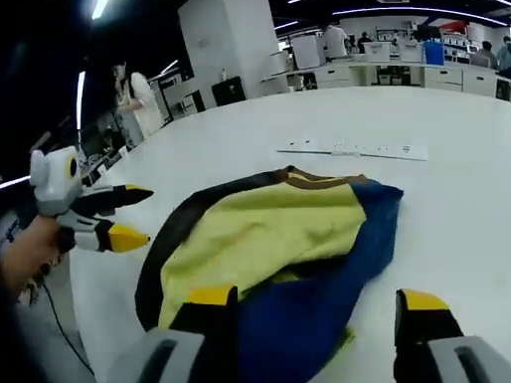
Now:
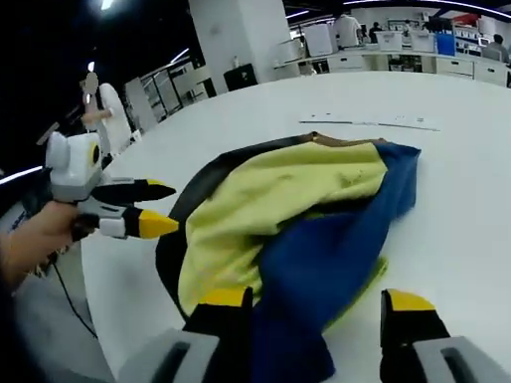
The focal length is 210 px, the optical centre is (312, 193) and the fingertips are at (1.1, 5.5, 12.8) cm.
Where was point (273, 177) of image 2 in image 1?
[247, 224]
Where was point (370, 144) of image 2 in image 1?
[347, 186]
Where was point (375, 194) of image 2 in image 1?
[348, 252]
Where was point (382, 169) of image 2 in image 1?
[358, 220]
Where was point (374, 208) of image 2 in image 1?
[347, 269]
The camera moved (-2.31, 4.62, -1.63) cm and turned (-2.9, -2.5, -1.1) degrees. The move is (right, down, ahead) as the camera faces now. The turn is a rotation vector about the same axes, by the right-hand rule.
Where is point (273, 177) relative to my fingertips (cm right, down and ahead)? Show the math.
In image 1: (247, 224)
Lens distortion: small
Without the rotation = (247, 224) rotated by (2.9, 2.5, 1.1) degrees = (257, 212)
Parallax in y = 212 − 177 = 35 px
Pixels from centre = 212 − 193 = 19 px
Depth = (focal length × move down − pixels from centre × move ahead) ÷ parallax = (210 × 4.62 − 19 × (-1.63)) ÷ 35 = (970.2 − (-30.97)) ÷ 35 = 1001.17 ÷ 35 = 28.6 cm
Right of the camera = (x − centre x) × depth ÷ focal length = (273 − 312) × 28.6 ÷ 210 = -5.3 cm
Down from the camera = (y − centre y) × depth ÷ focal length = (177 − 193) × 28.6 ÷ 210 = -2.2 cm
From the fingertips = (right, down, depth) − fingertips = (-5.3, -2.2, 28.6) − (1.1, 5.5, 12.8) = (-6.4, -7.7, 15.8) cm
Between the fingers? no
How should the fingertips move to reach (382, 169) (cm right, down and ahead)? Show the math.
In image 1: (358, 220)
Lens distortion: small
Without the rotation = (358, 220) rotated by (2.9, 2.5, 1.1) degrees = (367, 210)
Parallax in y = 210 − 169 = 41 px
Pixels from centre = 210 − 193 = 17 px
Depth = (focal length × move down − pixels from centre × move ahead) ÷ parallax = (210 × 4.62 − 17 × (-1.63)) ÷ 41 = (970.2 − (-27.71)) ÷ 41 = 997.91 ÷ 41 = 24.3 cm
Right of the camera ≈ 8.5 cm
Down from the camera ≈ -2.8 cm
From the fingertips = (right, down, depth) − fingertips = (8.5, -2.8, 24.3) − (1.1, 5.5, 12.8) = (7.4, -8.3, 11.5) cm
Between the fingers? no
